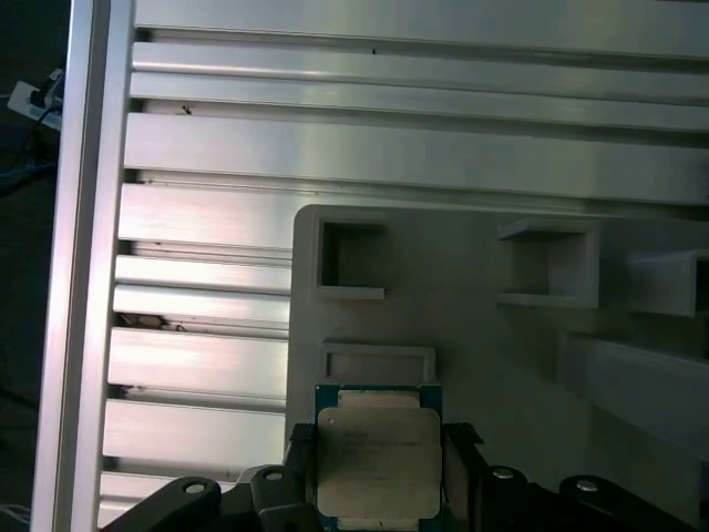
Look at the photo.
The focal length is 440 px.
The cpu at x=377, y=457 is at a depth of 15 cm.
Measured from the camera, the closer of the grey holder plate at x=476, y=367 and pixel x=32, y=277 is the grey holder plate at x=476, y=367.
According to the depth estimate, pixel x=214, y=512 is 10 cm from the camera.
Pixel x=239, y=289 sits 24 cm from the camera.
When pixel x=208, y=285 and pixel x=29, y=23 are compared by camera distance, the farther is pixel x=29, y=23.
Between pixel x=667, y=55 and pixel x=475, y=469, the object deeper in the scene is pixel x=667, y=55.
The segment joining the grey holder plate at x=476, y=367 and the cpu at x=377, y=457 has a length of 10 cm.
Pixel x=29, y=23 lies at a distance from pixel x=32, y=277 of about 63 cm.
